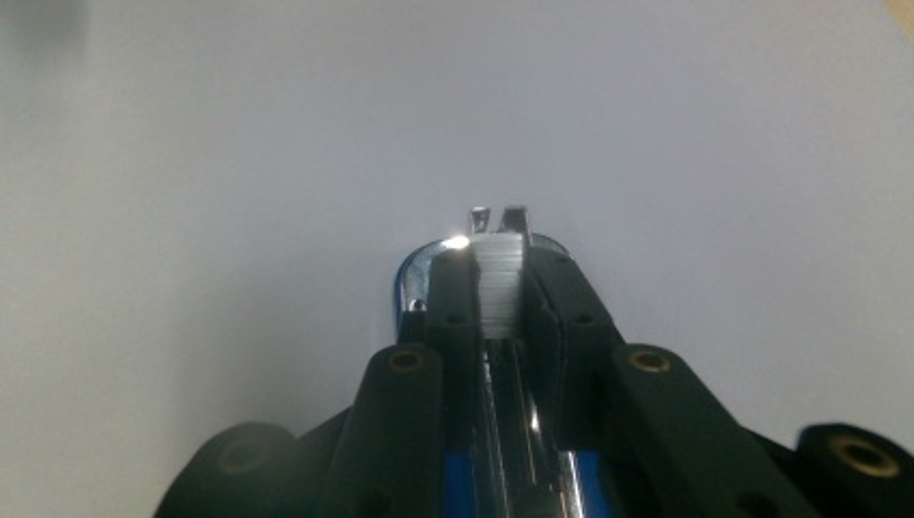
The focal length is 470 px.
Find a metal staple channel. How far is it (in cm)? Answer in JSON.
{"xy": [496, 283], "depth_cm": 9.6}
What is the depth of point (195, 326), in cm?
14.4
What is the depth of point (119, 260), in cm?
15.2
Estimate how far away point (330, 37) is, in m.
0.195
